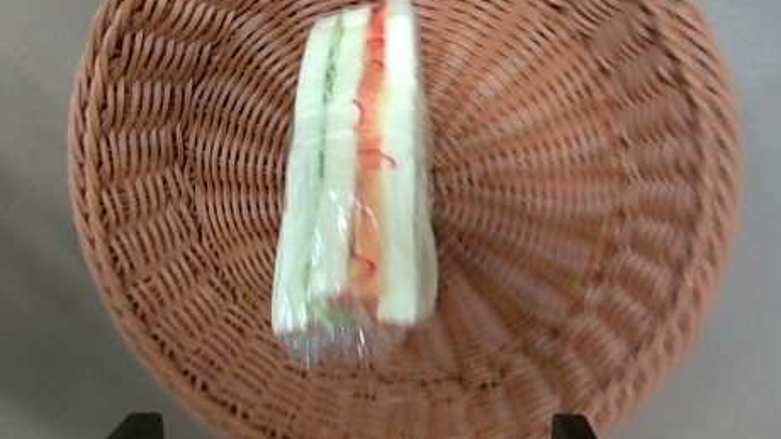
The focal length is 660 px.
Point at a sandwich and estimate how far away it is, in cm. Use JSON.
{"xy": [357, 180], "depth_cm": 24.1}
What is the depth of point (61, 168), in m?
0.355
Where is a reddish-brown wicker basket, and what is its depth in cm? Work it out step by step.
Location: (612, 105)
Edge pixels: (94, 26), (713, 291)
Size in the image = sqrt((713 - 94)**2 + (291 - 26)**2) = 673 px
Physical size ~ 28.6 cm
Depth = focal length * physical size / size in the image = 660 * 28.6 / 673 = 28.0 cm
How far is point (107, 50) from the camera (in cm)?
28.5
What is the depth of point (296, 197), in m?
0.248
